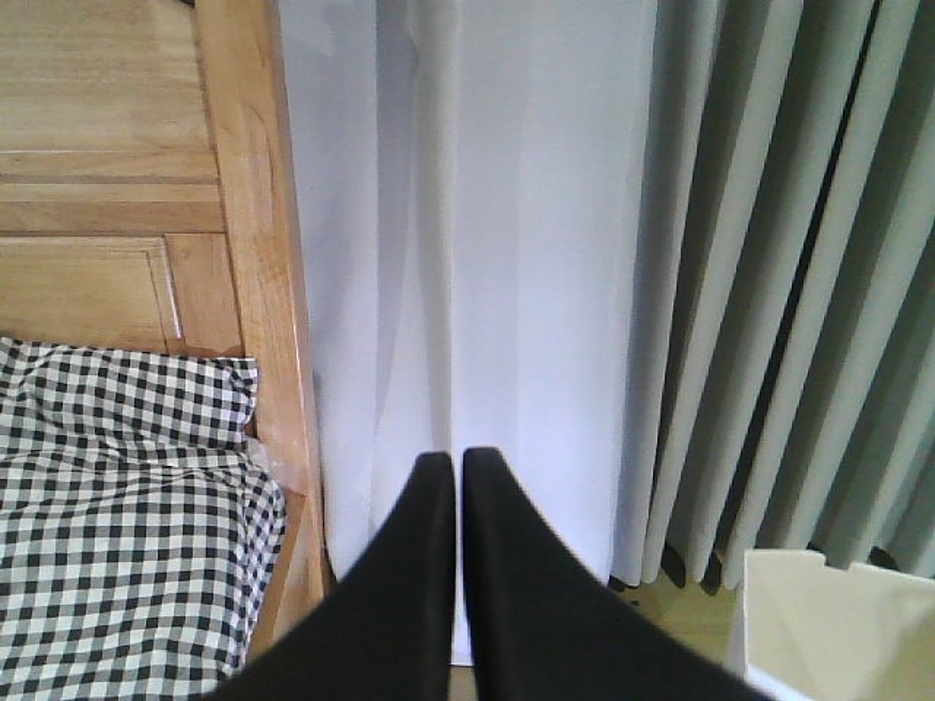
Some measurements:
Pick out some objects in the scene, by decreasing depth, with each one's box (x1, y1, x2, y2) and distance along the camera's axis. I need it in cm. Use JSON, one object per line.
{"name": "white sheer curtain", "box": [280, 0, 654, 578], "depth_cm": 79.8}
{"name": "white box", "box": [726, 551, 935, 701], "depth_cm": 76.7}
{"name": "wooden bed frame", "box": [0, 0, 329, 654], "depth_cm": 73.5}
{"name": "black white checkered bedding", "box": [0, 337, 285, 700], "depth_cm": 64.3}

